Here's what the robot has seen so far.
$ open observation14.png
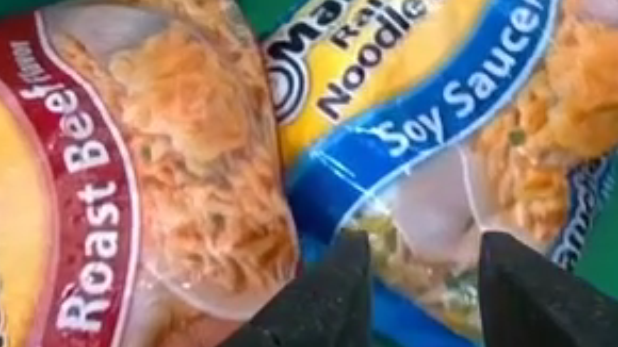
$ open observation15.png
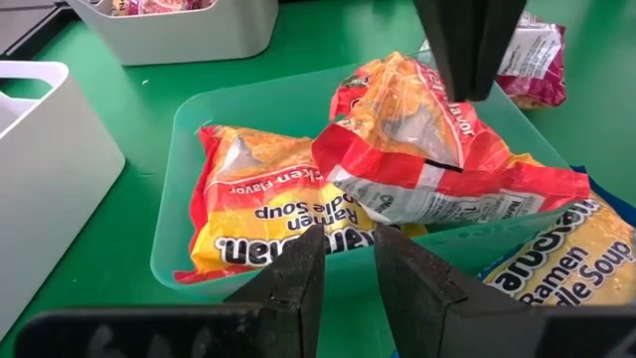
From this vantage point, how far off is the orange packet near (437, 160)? 12.3 cm.
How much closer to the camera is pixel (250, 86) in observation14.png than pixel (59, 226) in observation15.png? 3.2 cm.
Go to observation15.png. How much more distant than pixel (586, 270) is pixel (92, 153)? 9.9 cm.
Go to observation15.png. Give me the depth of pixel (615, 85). 26.0 cm.
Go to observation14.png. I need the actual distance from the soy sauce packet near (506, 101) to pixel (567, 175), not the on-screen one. 2.6 cm.
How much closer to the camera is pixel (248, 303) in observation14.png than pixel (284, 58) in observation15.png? 18.1 cm.
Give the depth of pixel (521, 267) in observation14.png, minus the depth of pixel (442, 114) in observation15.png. -4.2 cm.
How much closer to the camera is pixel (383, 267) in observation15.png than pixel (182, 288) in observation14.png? 6.0 cm.
